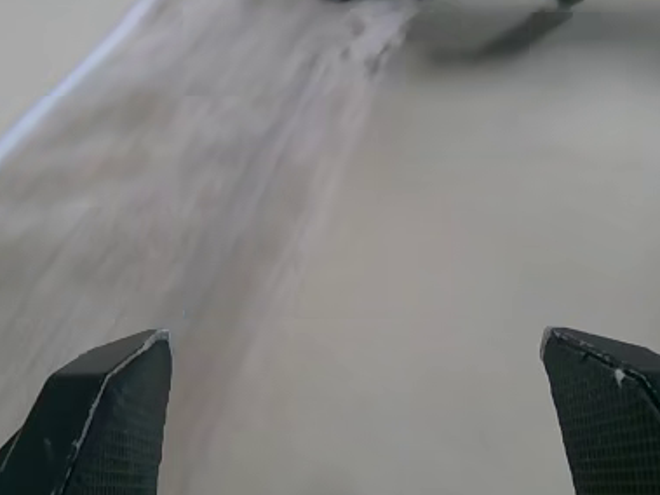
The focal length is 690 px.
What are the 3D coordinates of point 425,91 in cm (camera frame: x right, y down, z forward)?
(3.1, -5.1, 23.2)

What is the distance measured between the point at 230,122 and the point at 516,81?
98mm

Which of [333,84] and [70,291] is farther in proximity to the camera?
[333,84]

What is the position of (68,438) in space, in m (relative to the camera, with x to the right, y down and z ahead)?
(-0.026, 0.019, 0.065)

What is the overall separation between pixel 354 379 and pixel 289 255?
3.9cm

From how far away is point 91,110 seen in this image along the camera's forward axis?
0.221m

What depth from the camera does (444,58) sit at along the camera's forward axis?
24.7 centimetres

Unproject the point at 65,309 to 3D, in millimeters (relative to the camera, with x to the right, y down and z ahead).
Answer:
(-60, 14, 153)

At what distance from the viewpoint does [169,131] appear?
210 millimetres

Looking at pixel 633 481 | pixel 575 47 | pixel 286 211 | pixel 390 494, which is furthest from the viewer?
pixel 575 47

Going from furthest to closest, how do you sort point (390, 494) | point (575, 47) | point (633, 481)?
point (575, 47) → point (390, 494) → point (633, 481)

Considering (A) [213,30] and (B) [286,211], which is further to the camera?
(A) [213,30]

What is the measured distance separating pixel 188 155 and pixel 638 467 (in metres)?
0.154

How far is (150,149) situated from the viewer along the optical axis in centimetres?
20.3

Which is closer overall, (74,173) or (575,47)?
(74,173)

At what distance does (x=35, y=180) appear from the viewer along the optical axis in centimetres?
19.1

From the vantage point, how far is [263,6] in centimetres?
27.0

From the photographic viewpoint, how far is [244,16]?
265mm

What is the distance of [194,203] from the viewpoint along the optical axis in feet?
0.605

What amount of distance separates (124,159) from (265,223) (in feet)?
0.163

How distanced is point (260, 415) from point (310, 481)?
0.059 ft

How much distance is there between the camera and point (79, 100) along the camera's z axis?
22.7cm

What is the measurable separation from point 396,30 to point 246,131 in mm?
82
